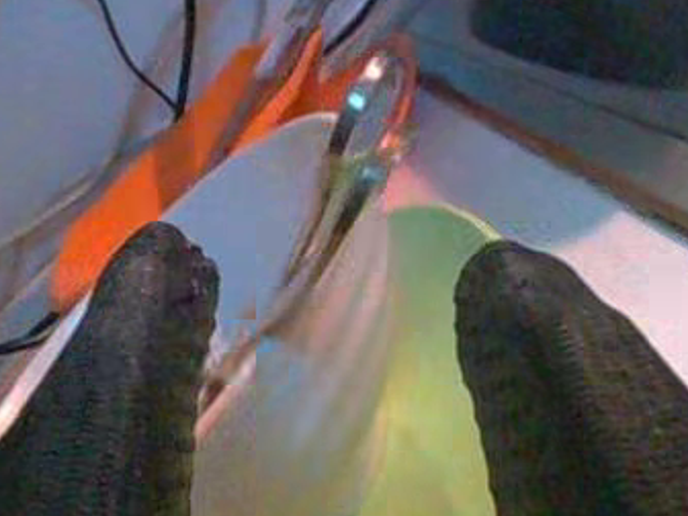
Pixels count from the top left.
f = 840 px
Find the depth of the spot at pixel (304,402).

17.0cm

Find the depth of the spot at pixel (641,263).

20.9cm

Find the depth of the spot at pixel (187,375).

8.1cm

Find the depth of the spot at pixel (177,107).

52.8cm

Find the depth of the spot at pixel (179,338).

8.2cm

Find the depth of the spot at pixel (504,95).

32.5cm

